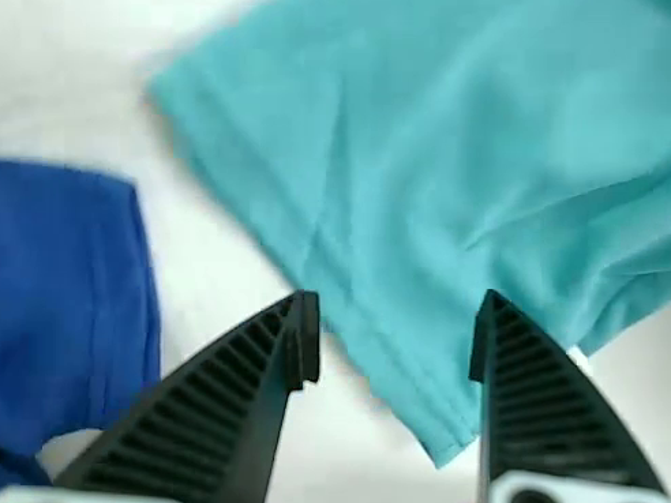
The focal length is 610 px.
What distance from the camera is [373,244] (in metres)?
0.201

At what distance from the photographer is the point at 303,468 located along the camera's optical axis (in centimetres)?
24.9

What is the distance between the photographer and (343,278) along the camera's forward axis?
0.206 meters

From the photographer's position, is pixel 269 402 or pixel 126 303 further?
pixel 126 303

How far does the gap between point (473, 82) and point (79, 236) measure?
12.9 centimetres

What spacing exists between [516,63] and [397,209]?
0.056m

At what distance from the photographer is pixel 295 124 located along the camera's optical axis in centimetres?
18.3

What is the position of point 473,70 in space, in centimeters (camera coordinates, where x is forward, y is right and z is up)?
(17.5, 4.0, 5.2)

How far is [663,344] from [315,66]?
0.515ft

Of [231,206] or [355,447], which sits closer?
[231,206]

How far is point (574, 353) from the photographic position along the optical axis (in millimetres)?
221

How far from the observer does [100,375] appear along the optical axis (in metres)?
0.204

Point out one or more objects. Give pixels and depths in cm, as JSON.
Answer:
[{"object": "blue shirt", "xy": [22, 280], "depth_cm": 19.3}]

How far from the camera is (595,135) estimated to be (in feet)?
0.604

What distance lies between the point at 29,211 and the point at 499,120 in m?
0.144

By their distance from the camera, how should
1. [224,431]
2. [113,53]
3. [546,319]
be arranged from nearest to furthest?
1. [224,431]
2. [113,53]
3. [546,319]

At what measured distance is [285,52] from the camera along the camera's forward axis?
0.172m

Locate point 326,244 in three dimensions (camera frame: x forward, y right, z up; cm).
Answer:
(20.1, -0.3, 0.2)
